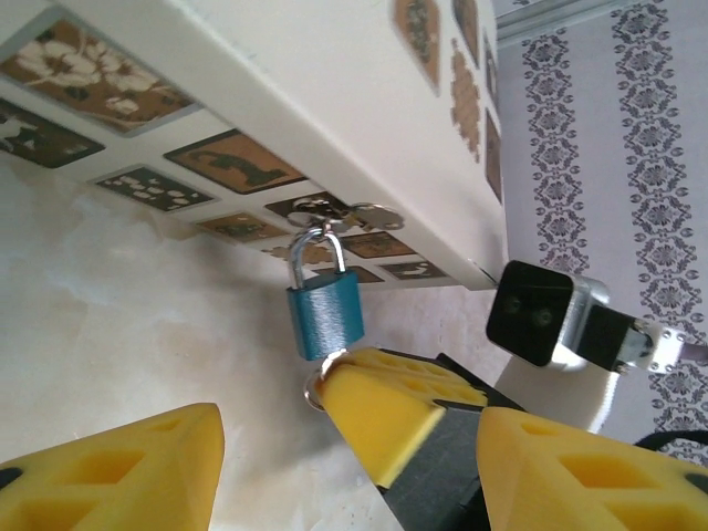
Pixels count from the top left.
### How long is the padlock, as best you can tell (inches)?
~1.6 inches

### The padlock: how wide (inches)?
~0.9 inches

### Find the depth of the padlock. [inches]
~5.4 inches

